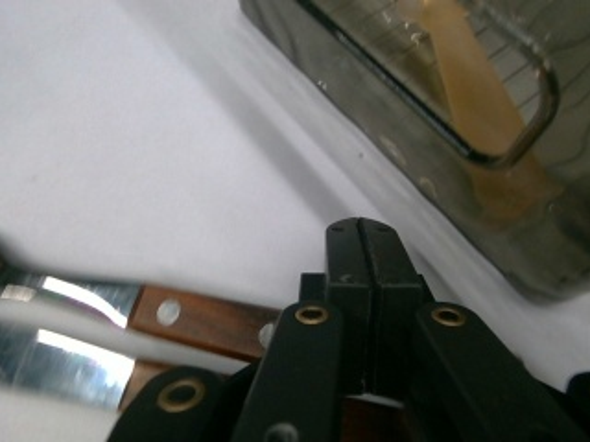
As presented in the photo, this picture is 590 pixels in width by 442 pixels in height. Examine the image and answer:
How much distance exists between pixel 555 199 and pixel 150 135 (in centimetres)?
11.7

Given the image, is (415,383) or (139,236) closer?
(415,383)

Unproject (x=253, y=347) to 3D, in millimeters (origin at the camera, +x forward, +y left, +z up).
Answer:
(81, 8, -25)

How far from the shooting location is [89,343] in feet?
0.35

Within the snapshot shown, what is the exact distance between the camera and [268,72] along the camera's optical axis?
0.14 meters

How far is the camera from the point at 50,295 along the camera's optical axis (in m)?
0.12

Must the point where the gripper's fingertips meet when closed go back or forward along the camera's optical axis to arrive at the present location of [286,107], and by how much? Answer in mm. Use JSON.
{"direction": "forward", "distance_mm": 21}

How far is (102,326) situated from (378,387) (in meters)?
0.07

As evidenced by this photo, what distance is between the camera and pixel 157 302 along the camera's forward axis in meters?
0.10

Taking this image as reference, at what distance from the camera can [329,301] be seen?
2.86 inches

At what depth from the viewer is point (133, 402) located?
0.06m

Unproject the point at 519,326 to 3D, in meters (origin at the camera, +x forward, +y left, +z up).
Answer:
(0.103, -0.060, -0.028)

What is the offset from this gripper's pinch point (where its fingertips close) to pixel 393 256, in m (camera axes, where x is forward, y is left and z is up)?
(-0.033, -0.005, -0.001)

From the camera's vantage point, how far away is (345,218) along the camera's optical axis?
0.382 ft

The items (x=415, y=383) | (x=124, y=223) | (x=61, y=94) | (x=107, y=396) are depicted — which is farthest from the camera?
(x=61, y=94)

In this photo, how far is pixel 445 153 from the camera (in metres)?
0.10

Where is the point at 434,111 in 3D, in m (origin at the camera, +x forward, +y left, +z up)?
(0.092, -0.033, 0.026)

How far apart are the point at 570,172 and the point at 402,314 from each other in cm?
3.9

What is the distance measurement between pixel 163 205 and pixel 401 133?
0.07 meters

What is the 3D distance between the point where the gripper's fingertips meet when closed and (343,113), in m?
0.04

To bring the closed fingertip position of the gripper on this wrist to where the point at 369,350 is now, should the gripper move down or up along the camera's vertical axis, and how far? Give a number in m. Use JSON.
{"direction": "down", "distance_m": 0.018}

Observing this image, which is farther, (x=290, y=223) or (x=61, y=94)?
(x=61, y=94)

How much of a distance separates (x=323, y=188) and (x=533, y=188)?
0.191 feet

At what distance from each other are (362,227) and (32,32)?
15.1cm

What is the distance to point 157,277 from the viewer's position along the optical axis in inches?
4.52

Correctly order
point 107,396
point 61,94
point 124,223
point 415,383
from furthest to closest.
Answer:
point 61,94, point 124,223, point 107,396, point 415,383

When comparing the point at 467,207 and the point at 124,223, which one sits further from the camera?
the point at 124,223
